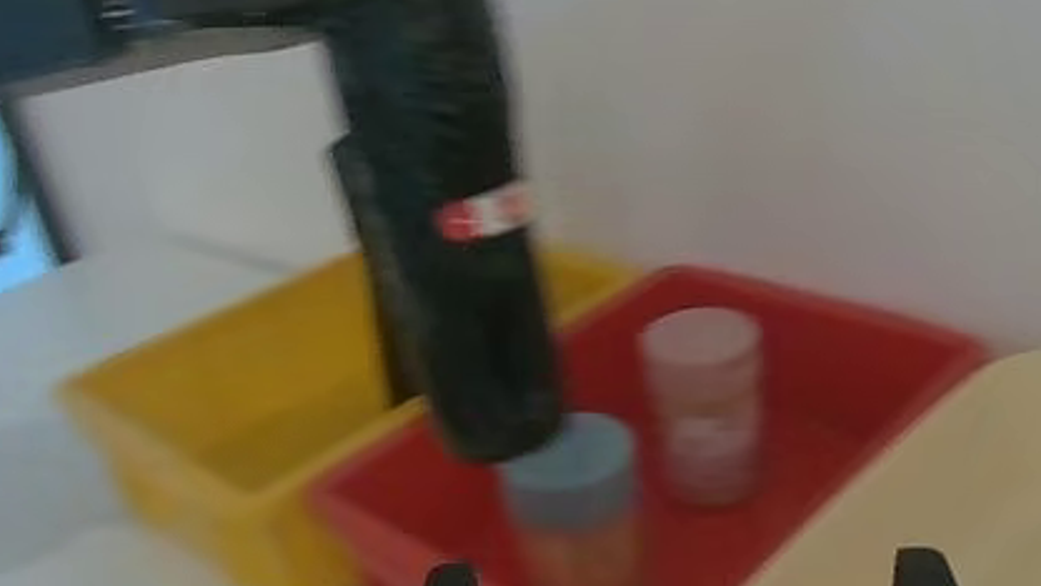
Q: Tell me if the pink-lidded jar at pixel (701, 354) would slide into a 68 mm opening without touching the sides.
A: Yes.
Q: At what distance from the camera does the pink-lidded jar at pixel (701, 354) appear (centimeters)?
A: Roughly 41.8 cm.
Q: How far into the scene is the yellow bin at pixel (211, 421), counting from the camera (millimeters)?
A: 526 mm.
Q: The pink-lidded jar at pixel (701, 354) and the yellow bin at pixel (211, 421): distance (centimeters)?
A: Somewhere around 28.1 cm.
